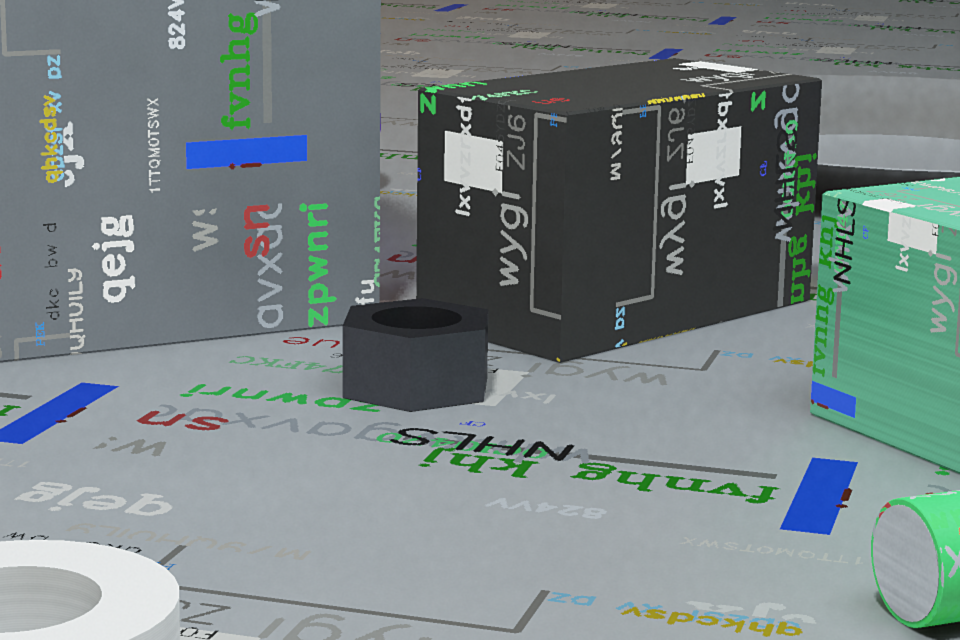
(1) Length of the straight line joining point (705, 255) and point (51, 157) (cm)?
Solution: 19.8
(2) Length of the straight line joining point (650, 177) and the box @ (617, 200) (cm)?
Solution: 1.5
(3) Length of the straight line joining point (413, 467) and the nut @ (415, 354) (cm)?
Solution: 4.9
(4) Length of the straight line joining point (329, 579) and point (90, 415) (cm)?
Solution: 13.4
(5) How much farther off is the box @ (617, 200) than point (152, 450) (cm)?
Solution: 8.7
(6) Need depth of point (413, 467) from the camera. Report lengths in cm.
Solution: 51.5
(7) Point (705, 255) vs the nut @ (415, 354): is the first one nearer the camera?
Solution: Nope.
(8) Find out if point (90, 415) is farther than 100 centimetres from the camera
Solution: Nope.
